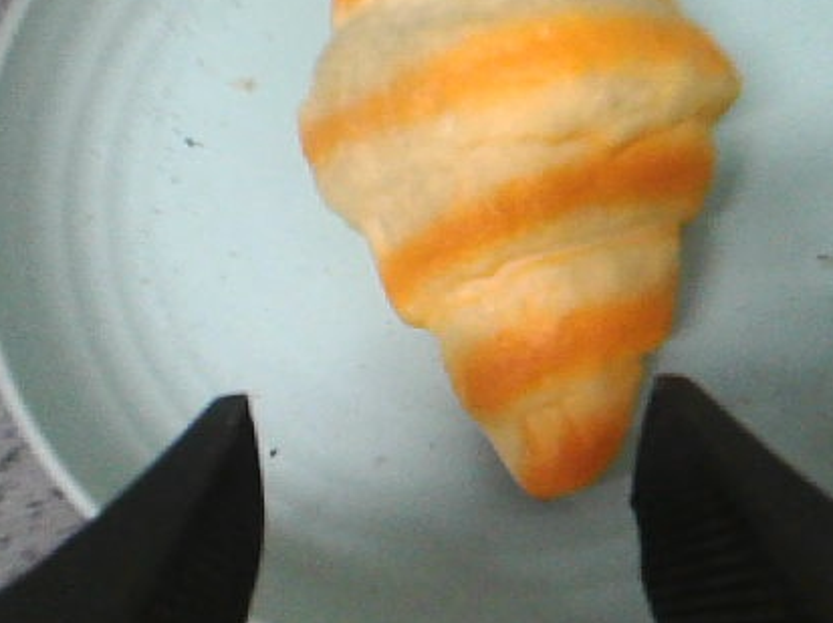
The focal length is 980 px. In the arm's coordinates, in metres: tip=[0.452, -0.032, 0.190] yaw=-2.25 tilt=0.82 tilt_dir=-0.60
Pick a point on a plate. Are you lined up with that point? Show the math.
Plate: pixel (160, 263)
Spot straight below the gripper: (490, 531)
Error right in the image ≈ -0.067 m
Error up in the image ≈ 0.058 m
Image right, in the arm's axes = (cos(yaw), sin(yaw)) = (cos(-2.25), sin(-2.25)) = (-0.628, -0.778)
Image up, in the arm's axes = (-sin(yaw), cos(yaw)) = (0.778, -0.628)
Move = error right * image right + error up * image up = -0.067 * (-0.628, -0.778) + 0.058 * (0.778, -0.628) = (0.087, 0.016) m
New position = tip + move = (0.452, -0.032) + (0.087, 0.016) = (0.539, -0.016) m
Length of the move = sqrt(0.087^2 + 0.016^2) = 0.088 m
Lined up (within 0.02 m)? 0.088 >= 0.02, so no
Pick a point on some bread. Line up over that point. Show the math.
Bread: pixel (515, 101)
Spot straight below the gripper: (490, 531)
Error right in the image ≈ 0.010 m
Error up in the image ≈ 0.066 m
Image right, in the arm's axes = (cos(yaw), sin(yaw)) = (cos(-2.25), sin(-2.25)) = (-0.628, -0.778)
Image up, in the arm's axes = (-sin(yaw), cos(yaw)) = (0.778, -0.628)
Move = error right * image right + error up * image up = 0.010 * (-0.628, -0.778) + 0.066 * (0.778, -0.628) = (0.045, -0.049) m
New position = tip + move = (0.452, -0.032) + (0.045, -0.049) = (0.497, -0.081) m
Length of the move = sqrt(0.045^2 + (-0.049)^2) = 0.067 m
Already lined up (within 0.02 m)? 0.067 >= 0.02, so no
